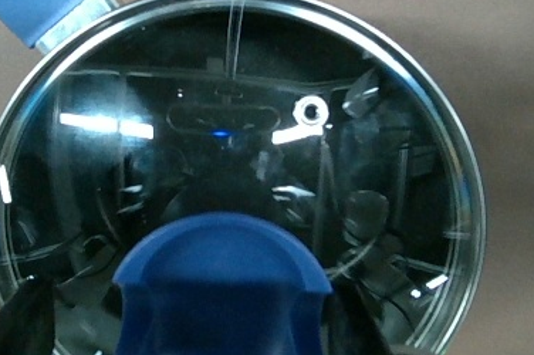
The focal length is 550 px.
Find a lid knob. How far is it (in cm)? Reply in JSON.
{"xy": [222, 313], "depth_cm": 14.0}
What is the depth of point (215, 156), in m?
0.17
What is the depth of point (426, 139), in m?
0.17
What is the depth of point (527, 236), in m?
0.27
